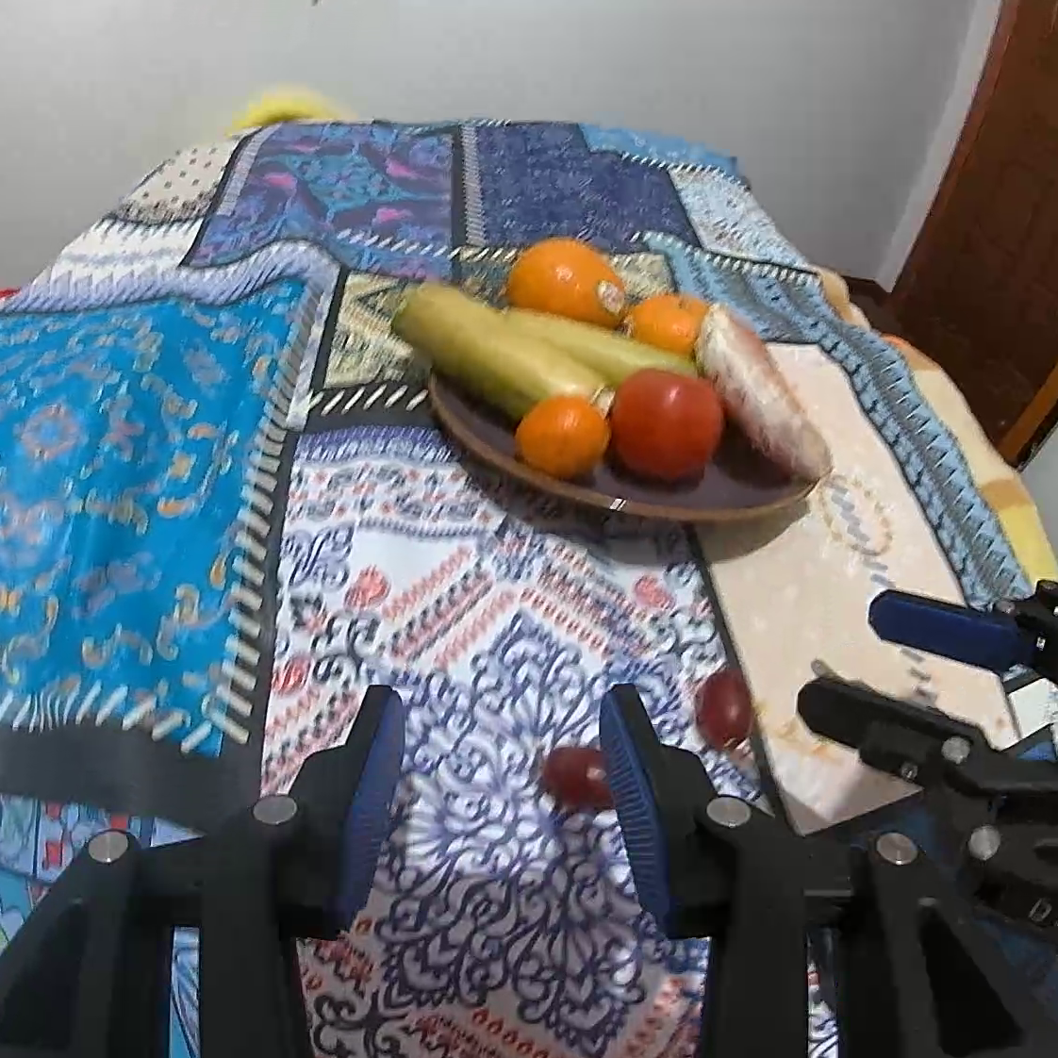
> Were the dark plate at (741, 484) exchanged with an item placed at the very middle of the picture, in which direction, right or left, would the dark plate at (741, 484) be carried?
Left
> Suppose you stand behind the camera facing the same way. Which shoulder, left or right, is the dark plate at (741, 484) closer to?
Right
